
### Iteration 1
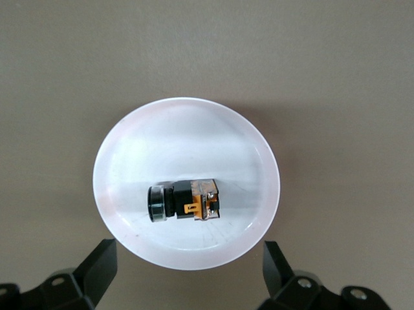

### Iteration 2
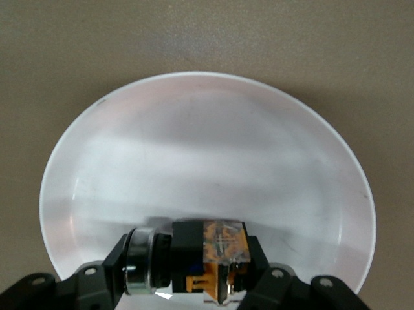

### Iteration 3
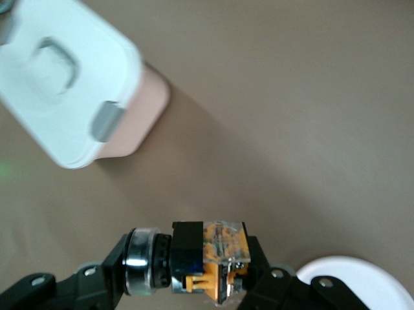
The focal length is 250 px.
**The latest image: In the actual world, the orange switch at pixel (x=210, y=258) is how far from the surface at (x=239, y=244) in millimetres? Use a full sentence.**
Taking depth into account, the orange switch at pixel (x=210, y=258) and the surface at (x=239, y=244) are 20 millimetres apart.

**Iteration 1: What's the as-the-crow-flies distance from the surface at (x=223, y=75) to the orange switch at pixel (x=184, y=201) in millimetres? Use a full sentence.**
As the crow flies, the surface at (x=223, y=75) to the orange switch at pixel (x=184, y=201) is 123 millimetres.


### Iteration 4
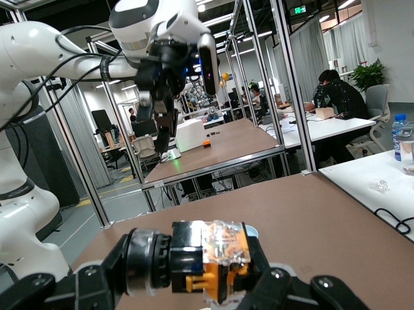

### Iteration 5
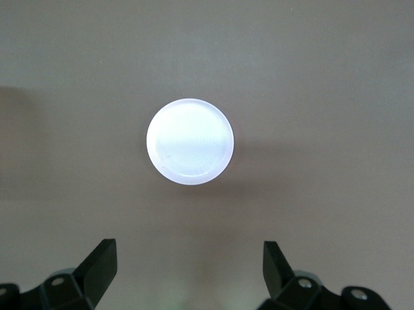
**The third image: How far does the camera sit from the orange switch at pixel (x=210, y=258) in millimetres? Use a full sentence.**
Looking through the camera, the orange switch at pixel (x=210, y=258) is about 124 millimetres away.

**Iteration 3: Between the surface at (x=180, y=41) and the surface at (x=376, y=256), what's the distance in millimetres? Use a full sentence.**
Going straight from the surface at (x=180, y=41) to the surface at (x=376, y=256) covers 527 millimetres.

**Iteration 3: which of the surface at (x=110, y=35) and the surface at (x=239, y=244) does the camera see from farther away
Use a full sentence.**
As for the surface at (x=110, y=35) and the surface at (x=239, y=244), the farther away is the surface at (x=110, y=35).

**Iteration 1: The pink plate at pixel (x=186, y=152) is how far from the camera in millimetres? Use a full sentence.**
The distance between the lens and the pink plate at pixel (x=186, y=152) is 257 millimetres.

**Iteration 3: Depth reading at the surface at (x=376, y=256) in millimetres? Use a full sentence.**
Looking through the camera, the surface at (x=376, y=256) is about 380 millimetres away.

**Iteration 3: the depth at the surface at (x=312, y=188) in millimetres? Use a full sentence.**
From the look of it, the surface at (x=312, y=188) is 418 millimetres from the camera.

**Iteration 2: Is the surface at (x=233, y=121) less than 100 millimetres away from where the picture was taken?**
no

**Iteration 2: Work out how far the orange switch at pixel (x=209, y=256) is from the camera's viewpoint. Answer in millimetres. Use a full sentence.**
The distance between the camera and the orange switch at pixel (x=209, y=256) comes out to 124 millimetres.

